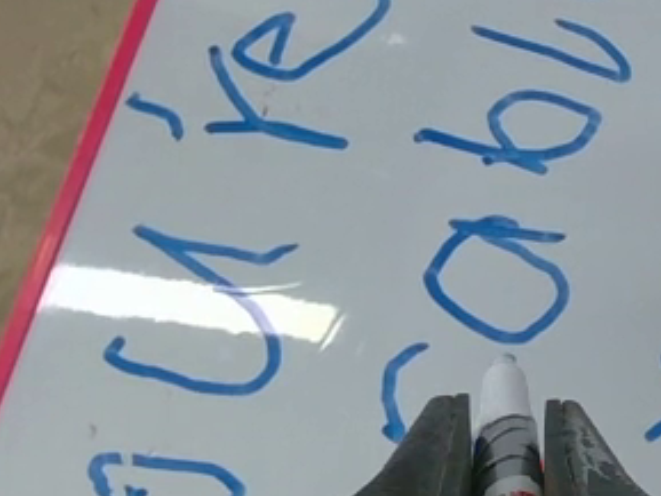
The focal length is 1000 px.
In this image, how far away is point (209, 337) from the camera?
11.29 inches

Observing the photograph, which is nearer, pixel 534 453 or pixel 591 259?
pixel 534 453

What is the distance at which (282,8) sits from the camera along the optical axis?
308 mm

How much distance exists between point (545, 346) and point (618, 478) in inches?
7.00

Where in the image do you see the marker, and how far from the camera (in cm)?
(499,492), 11.5 cm

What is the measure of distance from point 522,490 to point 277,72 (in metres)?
0.21

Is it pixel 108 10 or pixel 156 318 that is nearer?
pixel 156 318

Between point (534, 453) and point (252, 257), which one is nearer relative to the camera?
point (534, 453)

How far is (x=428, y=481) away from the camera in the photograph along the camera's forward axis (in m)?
0.10

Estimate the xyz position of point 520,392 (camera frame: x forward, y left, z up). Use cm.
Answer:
(14.4, -2.8, -2.1)

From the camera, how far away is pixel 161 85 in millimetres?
305

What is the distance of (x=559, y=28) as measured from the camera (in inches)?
11.88

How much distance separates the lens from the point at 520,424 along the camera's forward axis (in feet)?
0.43

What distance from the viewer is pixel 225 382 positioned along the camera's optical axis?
28.4 centimetres

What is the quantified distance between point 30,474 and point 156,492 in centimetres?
3.3

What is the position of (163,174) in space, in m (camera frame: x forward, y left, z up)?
(0.299, 0.046, 0.021)

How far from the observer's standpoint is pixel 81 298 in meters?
0.29

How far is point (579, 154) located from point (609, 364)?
0.210 ft
